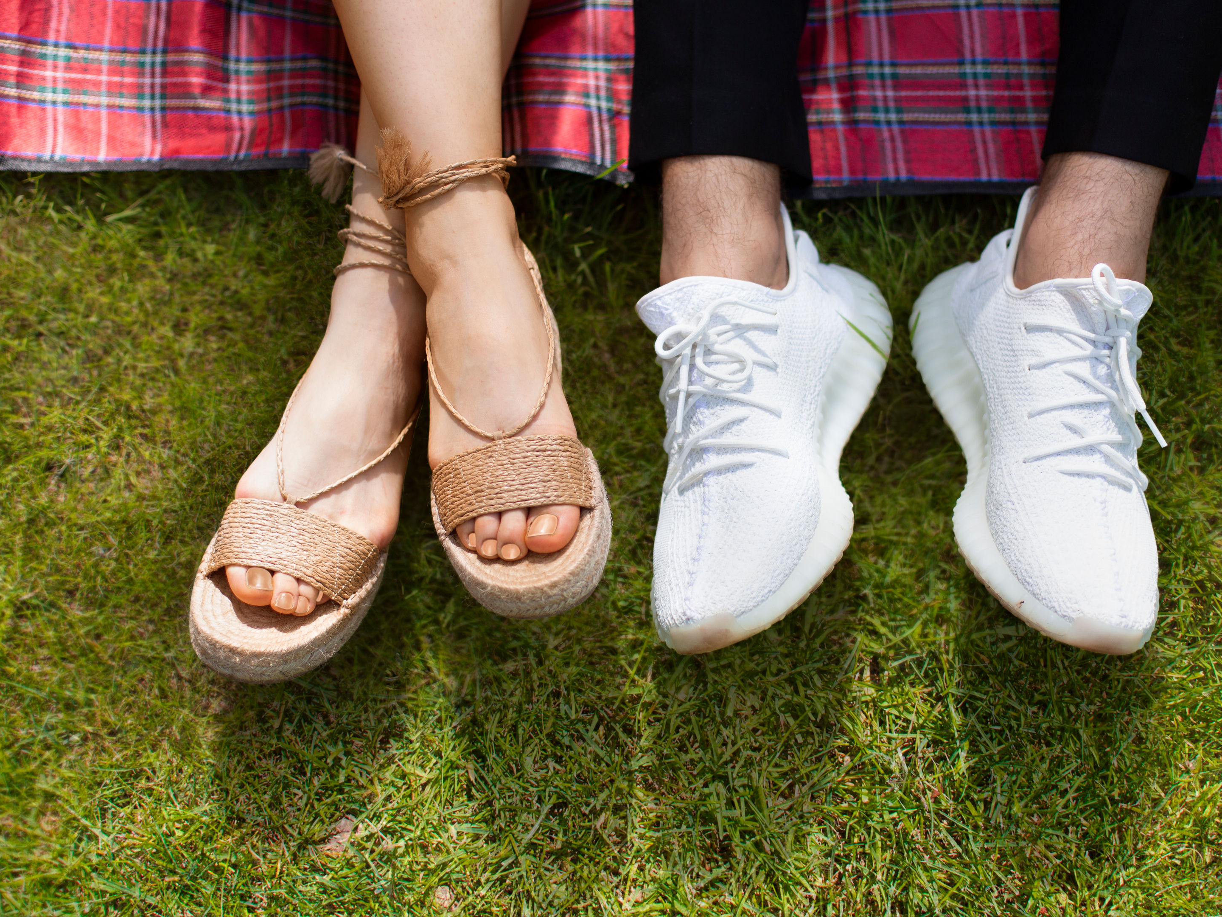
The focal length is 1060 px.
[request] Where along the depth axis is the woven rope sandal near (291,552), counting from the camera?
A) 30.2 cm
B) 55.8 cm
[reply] B
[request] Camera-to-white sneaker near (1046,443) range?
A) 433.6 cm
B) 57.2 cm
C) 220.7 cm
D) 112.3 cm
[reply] B
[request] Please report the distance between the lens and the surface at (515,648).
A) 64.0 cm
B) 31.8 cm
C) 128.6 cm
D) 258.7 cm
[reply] A
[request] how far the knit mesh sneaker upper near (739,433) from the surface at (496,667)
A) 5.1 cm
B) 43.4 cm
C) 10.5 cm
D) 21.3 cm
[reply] D
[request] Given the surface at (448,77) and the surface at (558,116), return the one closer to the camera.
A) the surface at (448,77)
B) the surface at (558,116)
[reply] A
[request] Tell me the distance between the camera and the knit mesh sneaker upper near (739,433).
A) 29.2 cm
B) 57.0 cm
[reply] B
